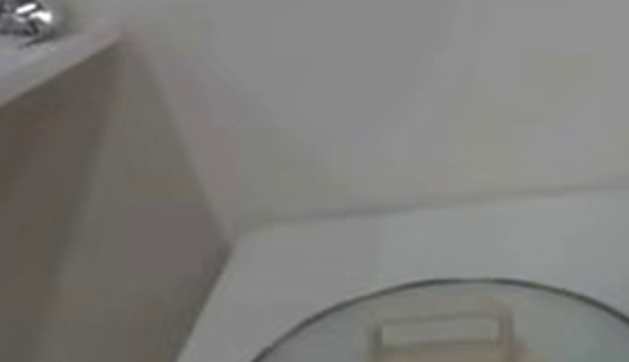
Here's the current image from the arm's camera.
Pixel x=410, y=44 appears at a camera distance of 26.2 inches.
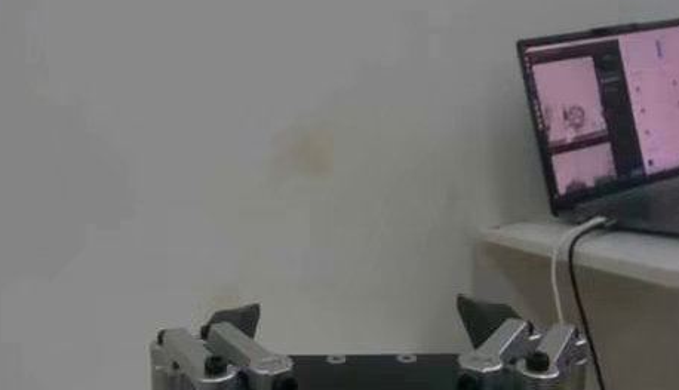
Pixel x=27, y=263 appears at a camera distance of 22.7 inches.
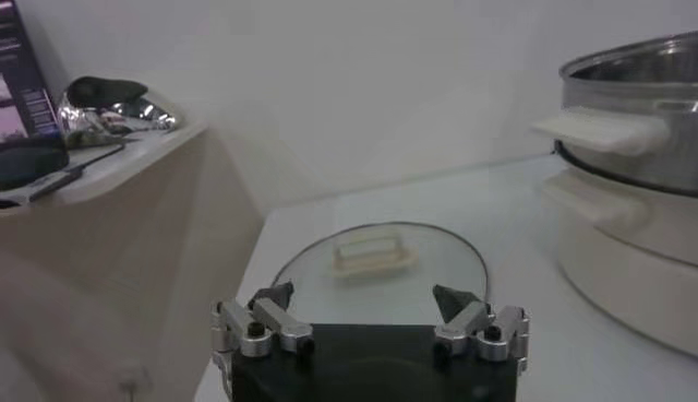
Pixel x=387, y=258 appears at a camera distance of 17.5 inches.
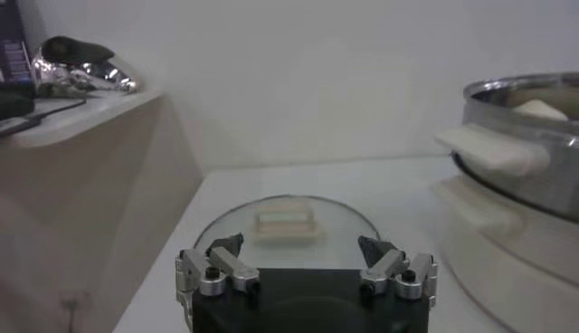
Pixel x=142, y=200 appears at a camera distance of 29.9 inches.
